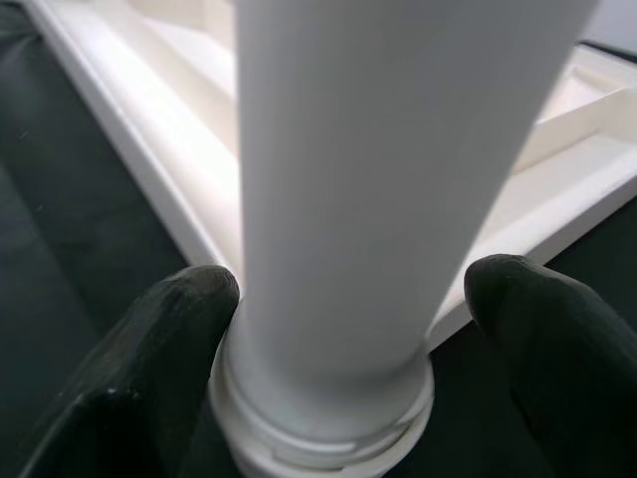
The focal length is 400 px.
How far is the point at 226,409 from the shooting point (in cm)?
8.3

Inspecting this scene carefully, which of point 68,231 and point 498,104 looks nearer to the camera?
point 498,104

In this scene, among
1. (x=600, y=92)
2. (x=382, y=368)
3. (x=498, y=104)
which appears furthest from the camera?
(x=600, y=92)

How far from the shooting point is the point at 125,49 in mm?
258

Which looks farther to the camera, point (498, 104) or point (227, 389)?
point (227, 389)

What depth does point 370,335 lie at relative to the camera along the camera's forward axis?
62 mm

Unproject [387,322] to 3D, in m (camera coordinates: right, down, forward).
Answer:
(0.011, 0.014, 0.062)

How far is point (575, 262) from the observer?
7.36 inches

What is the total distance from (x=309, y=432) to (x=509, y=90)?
0.215 ft

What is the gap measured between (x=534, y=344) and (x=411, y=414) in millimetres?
27

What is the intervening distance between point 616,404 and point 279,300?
5.4cm

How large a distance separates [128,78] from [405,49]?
23.6cm

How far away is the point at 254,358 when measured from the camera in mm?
78

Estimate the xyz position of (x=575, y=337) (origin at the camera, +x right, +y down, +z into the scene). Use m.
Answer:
(0.042, 0.017, 0.066)

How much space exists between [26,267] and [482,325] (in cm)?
16.4

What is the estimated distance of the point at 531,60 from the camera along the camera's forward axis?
0.156ft

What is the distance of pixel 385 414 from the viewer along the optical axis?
0.243 ft

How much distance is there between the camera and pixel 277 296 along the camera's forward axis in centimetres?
6.3

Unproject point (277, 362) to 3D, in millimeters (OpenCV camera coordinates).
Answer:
(-7, 23, 72)

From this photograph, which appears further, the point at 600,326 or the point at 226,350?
the point at 226,350

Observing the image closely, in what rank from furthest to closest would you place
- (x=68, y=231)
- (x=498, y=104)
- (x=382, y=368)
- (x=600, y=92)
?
1. (x=600, y=92)
2. (x=68, y=231)
3. (x=382, y=368)
4. (x=498, y=104)

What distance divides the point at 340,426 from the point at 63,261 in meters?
0.139

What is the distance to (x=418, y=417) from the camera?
0.275 feet
